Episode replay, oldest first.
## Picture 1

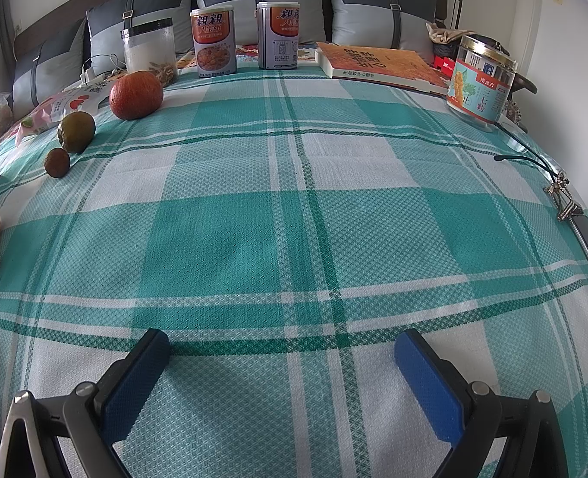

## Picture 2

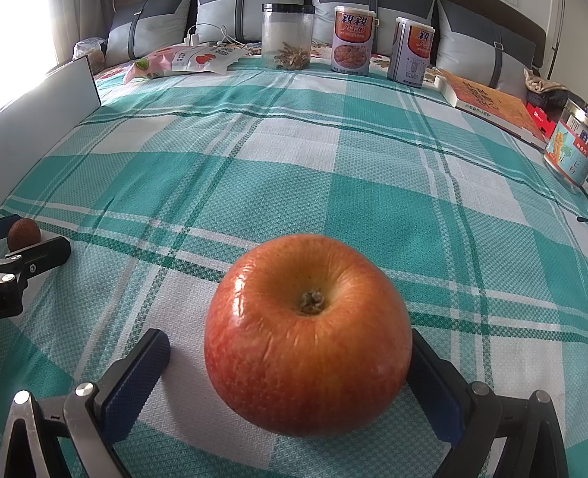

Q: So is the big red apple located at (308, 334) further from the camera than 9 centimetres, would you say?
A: No.
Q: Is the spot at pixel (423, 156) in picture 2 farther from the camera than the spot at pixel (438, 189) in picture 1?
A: Yes.
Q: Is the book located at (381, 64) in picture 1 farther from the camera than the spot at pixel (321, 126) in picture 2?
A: Yes.
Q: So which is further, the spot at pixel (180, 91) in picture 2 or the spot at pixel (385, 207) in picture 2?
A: The spot at pixel (180, 91) in picture 2.
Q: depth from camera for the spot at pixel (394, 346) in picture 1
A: 10.5 centimetres.
